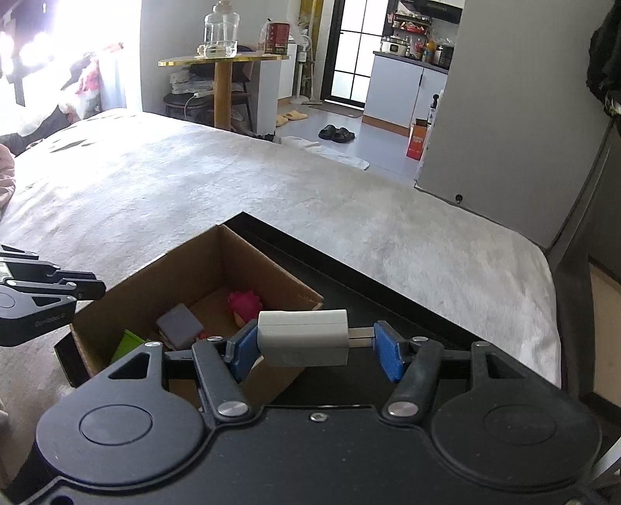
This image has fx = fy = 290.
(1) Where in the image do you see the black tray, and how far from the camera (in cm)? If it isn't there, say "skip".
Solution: <349, 295>, 37.1 centimeters
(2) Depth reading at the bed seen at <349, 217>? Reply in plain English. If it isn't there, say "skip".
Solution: 53.7 centimeters from the camera.
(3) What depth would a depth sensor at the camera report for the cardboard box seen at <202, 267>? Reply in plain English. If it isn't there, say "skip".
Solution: Looks like 30.2 centimeters.
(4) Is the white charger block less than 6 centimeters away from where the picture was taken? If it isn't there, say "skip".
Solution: No
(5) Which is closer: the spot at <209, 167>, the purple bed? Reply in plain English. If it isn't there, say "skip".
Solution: skip
